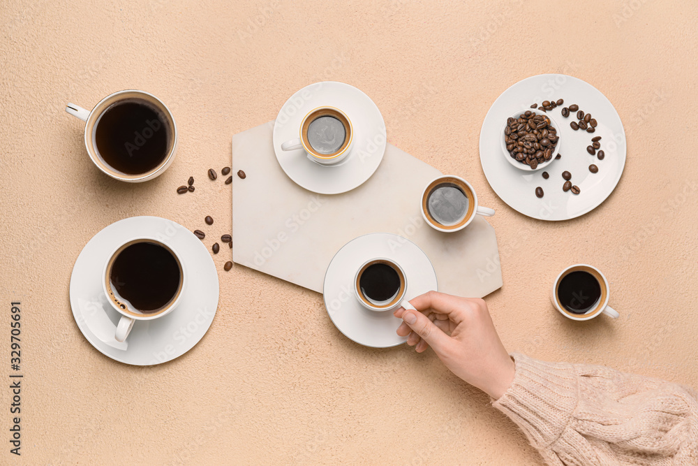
Tell me how far it is between the white ceramic saucer seen at column 161, row 328 and the cup of black coffee seen at column 130, row 135. No need to be exact. around 198 mm
How far does the cup of black coffee seen at column 130, row 135 lie from the point of view of this shot? No need to be exact. around 571 mm
What is the Euclidean distance between the small white bowl seen at column 521, row 163 and the stone serving board seen at column 338, row 219? No need to be exact. around 202 mm
I want to know how far the white ceramic saucer seen at column 161, row 328 is from the camera. No need to be exact. around 575 mm
From the camera, how far is the stone serving board? No need to be exact. around 599 mm
Tell me the distance from the viewpoint to the small white bowl. No need to be exact. around 599 mm
Camera distance of point column 425, row 82? No need to be exact. around 622 mm
